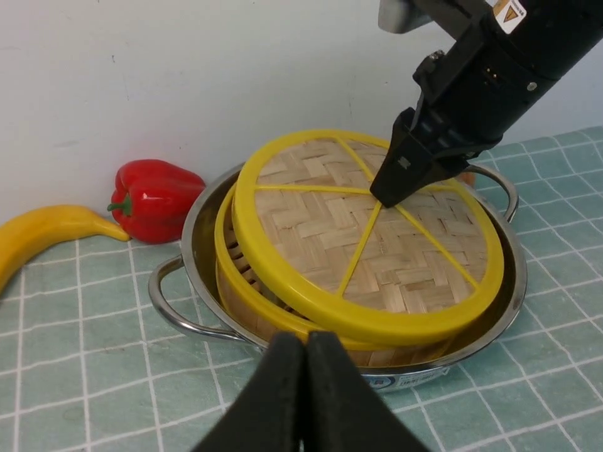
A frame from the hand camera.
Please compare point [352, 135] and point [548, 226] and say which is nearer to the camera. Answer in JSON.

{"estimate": "point [352, 135]"}

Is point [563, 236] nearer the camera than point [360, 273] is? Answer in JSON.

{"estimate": false}

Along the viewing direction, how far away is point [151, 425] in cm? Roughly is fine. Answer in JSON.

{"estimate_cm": 40}

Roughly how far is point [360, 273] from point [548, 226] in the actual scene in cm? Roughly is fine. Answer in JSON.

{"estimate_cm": 31}

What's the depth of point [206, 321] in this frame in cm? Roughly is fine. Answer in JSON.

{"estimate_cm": 48}

